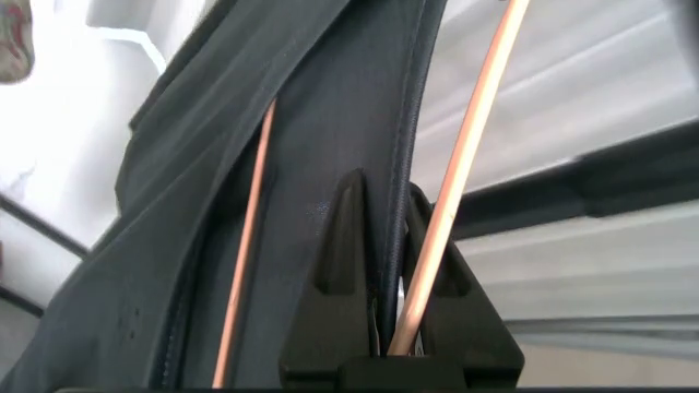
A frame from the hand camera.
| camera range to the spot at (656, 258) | 882 millimeters |
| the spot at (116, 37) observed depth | 1013 millimeters |
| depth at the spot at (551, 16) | 600 millimeters |
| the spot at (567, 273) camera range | 1046 millimeters |
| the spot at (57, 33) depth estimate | 922 millimeters |
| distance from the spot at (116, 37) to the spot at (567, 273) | 1509 millimeters |
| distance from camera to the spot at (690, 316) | 913 millimeters |
